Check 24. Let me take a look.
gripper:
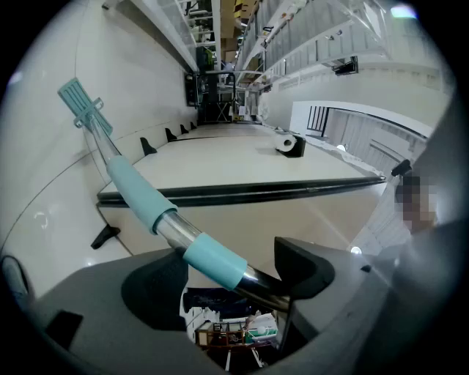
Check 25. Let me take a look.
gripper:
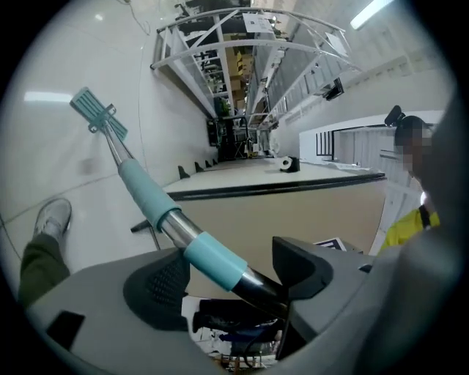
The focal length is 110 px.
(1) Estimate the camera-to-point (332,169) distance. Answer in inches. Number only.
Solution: 29.1
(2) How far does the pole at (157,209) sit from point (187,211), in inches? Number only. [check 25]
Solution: 20.8
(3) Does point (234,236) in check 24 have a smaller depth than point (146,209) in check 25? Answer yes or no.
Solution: No.
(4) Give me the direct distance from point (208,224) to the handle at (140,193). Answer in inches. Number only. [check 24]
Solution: 11.5
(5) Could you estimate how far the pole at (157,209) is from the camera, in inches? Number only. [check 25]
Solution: 3.0
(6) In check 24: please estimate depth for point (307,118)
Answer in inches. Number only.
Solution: 101.0
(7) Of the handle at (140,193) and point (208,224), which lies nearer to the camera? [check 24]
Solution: handle at (140,193)
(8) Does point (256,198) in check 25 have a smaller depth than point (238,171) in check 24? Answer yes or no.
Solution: No.
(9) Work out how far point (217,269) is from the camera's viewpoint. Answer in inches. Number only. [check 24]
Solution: 2.9
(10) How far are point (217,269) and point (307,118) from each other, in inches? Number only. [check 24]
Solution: 152.3
